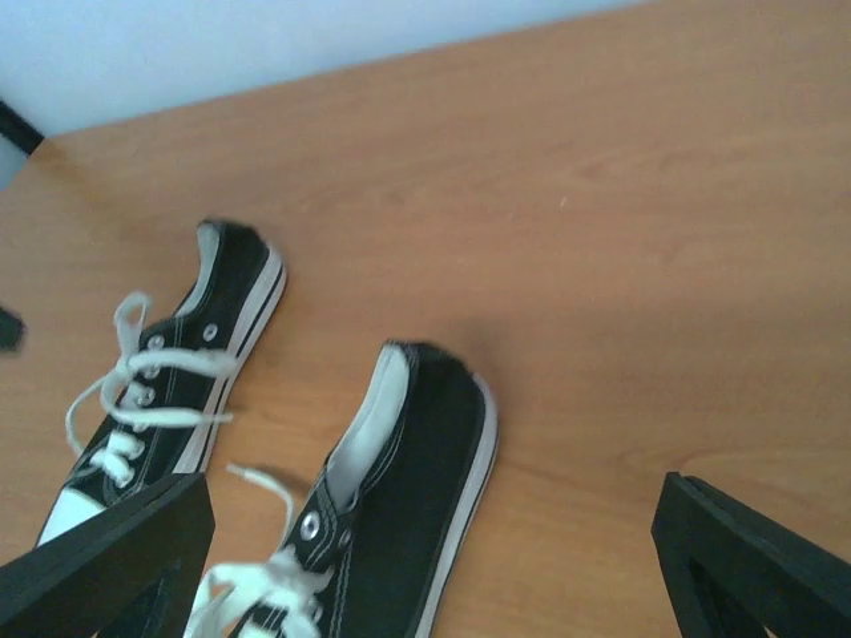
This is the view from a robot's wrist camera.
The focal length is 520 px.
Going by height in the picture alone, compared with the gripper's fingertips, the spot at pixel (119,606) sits lower.
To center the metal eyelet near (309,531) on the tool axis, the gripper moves 5 cm to the left and 10 cm down.
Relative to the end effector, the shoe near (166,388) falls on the left.
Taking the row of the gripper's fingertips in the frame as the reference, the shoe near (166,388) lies above it.
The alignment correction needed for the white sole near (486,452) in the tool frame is 3 cm to the right and 10 cm down.
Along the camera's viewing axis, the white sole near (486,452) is 25 cm out.
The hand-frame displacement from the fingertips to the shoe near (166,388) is 17 cm to the left, 11 cm down and 20 cm forward.
